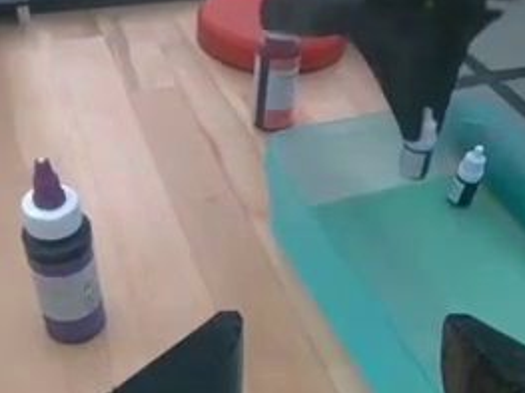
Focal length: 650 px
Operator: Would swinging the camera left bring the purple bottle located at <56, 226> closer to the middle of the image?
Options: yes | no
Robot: yes
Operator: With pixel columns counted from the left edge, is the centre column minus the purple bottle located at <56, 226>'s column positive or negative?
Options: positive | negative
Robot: positive
